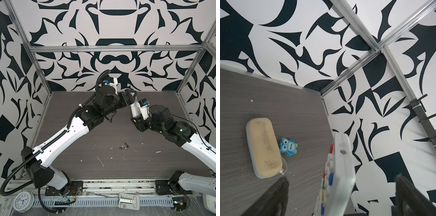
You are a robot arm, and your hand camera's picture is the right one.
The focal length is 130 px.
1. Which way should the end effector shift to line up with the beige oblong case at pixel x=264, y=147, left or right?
Should be left.
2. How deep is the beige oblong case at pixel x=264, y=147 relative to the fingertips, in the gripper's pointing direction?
251mm from the fingertips.
